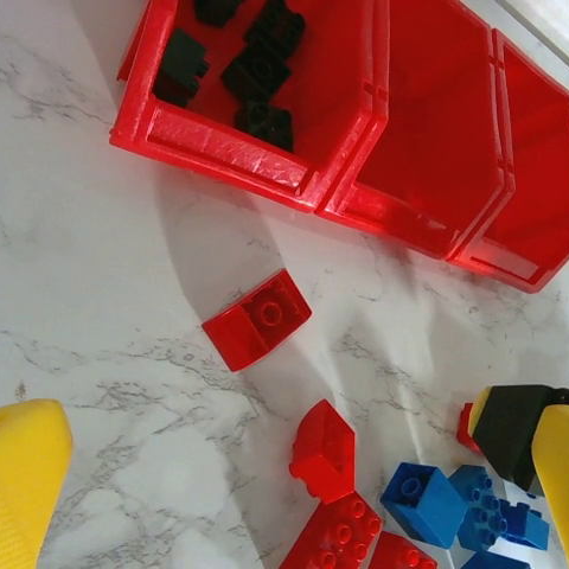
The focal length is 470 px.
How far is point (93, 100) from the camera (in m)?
0.25
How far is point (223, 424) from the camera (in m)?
0.25
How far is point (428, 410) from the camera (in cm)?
34.1
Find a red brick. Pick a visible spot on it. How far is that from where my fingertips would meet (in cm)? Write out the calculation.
Where the fingertips would meet: pixel (301, 427), depth: about 9.5 cm
Red brick: pixel (325, 451), depth: about 25.1 cm
Ahead = object depth - fingertip depth = 25.1 - 9.5 = 15.6 cm
Right of the fingertips: about 1.4 cm
Down from the fingertips: about 6.2 cm
Total distance = sqrt(ahead^2 + right^2 + down^2) = sqrt(15.6^2 + 1.4^2 + 6.2^2) = 16.8 cm
